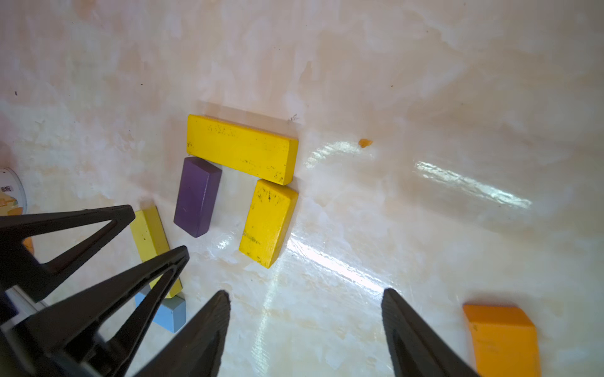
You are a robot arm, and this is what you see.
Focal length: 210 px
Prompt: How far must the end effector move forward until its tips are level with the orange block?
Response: 0.6 centimeters

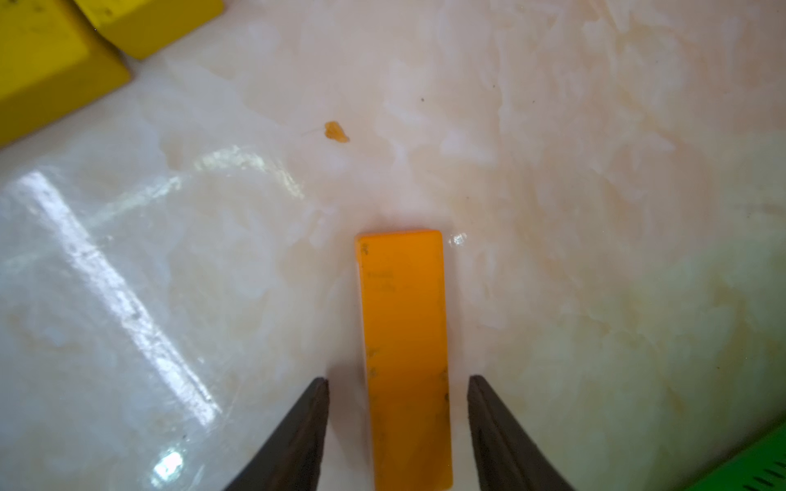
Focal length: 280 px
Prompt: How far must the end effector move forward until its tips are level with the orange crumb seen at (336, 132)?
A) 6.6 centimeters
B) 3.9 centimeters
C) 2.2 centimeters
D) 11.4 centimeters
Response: B

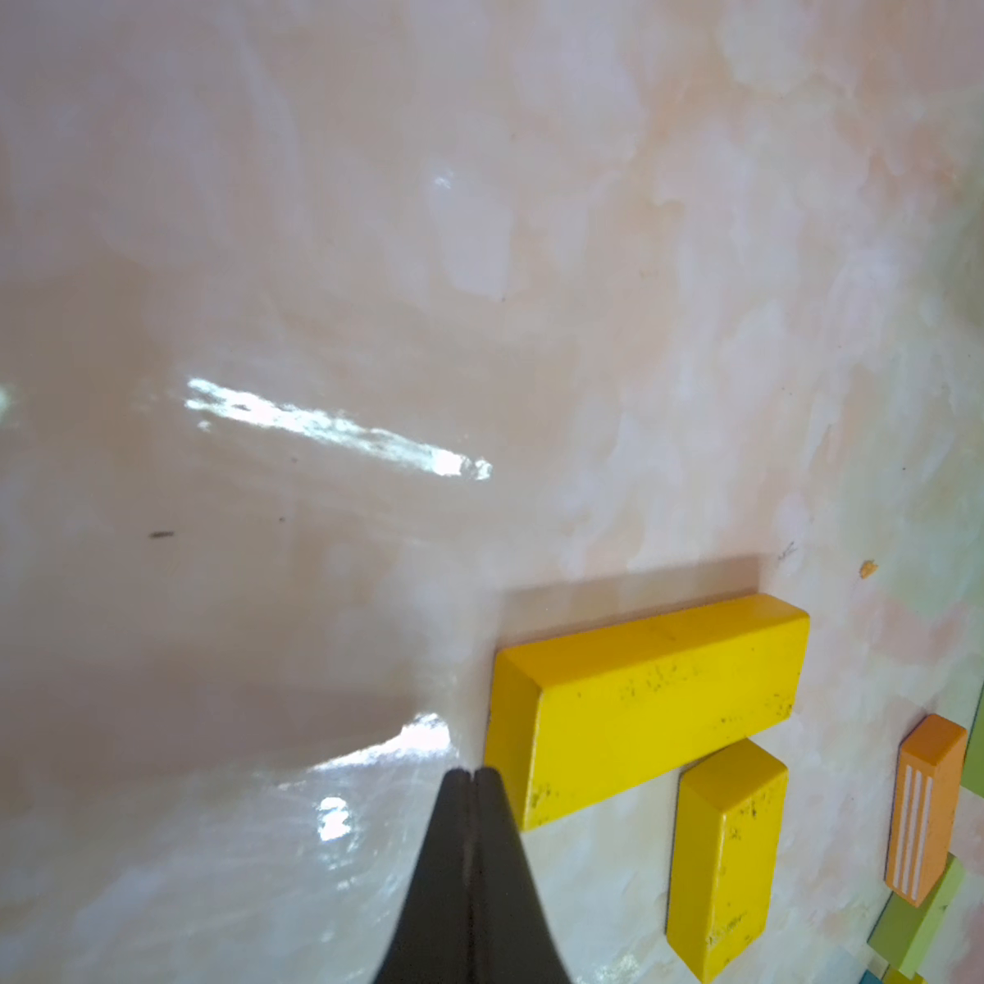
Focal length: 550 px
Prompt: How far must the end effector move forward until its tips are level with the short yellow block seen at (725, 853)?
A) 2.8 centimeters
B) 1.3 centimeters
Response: A

